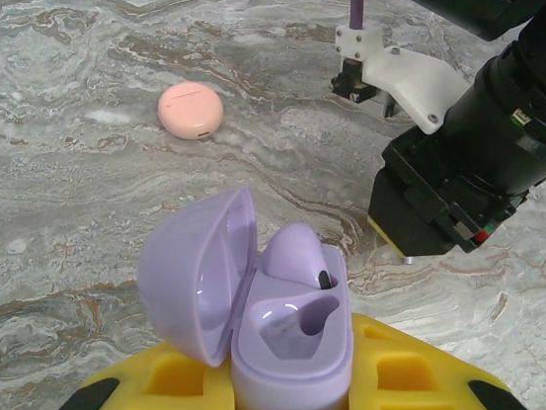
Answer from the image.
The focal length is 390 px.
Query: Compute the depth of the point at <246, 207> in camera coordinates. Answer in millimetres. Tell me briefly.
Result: About 81 mm.
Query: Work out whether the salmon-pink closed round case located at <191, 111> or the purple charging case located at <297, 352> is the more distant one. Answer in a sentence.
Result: My answer is the salmon-pink closed round case.
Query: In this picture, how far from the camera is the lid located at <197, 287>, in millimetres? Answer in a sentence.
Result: It's roughly 59 mm from the lens.
